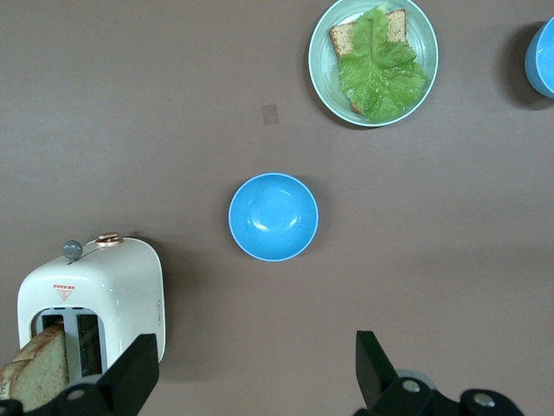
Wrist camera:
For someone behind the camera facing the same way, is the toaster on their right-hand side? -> no
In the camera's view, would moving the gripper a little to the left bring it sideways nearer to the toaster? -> yes
